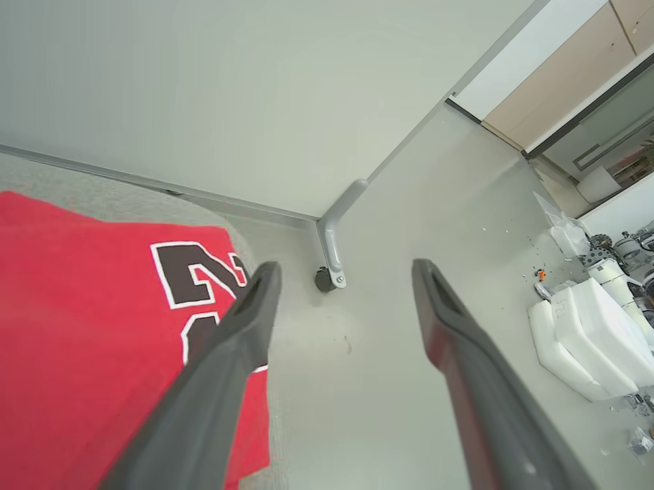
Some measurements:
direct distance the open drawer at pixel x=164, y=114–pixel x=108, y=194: not in frame
